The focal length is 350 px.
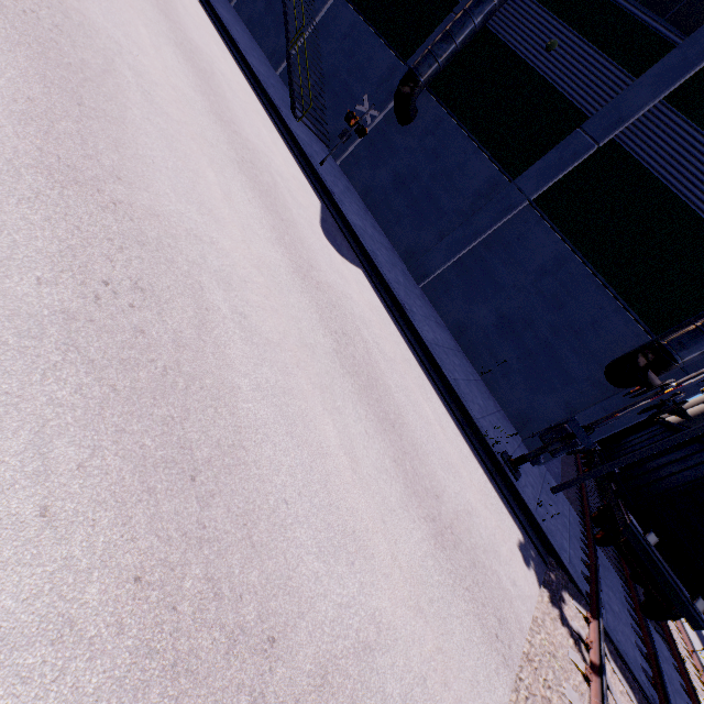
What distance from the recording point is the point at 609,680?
6.11m

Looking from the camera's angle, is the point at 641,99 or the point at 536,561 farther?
the point at 641,99

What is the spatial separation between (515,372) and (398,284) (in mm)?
5325

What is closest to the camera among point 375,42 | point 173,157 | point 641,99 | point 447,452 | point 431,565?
point 431,565

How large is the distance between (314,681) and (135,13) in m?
12.8

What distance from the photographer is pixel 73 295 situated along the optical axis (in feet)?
9.52

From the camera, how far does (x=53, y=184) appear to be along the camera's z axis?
342 cm

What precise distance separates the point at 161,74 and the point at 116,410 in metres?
8.01

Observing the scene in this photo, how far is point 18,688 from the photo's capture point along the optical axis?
158cm

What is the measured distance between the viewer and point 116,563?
2.10 m

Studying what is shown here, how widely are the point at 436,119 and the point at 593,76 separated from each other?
555cm

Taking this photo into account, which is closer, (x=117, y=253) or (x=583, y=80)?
(x=117, y=253)

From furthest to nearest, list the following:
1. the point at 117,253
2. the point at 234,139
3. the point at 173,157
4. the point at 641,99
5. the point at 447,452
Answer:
1. the point at 641,99
2. the point at 234,139
3. the point at 447,452
4. the point at 173,157
5. the point at 117,253

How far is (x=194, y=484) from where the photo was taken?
2748 mm

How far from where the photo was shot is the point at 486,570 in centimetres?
553

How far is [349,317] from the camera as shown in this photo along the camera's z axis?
7355 mm

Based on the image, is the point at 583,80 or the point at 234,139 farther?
the point at 583,80

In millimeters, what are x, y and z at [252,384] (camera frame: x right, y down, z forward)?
(-1108, 361, 3918)

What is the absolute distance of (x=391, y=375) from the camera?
7.24 metres

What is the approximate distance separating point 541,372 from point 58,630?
13.2 metres

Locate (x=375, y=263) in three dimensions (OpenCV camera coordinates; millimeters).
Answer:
(733, -2746, 10914)

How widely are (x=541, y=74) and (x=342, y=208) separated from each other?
29.9ft

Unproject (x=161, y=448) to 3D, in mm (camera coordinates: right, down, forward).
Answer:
(-1473, 743, 2717)
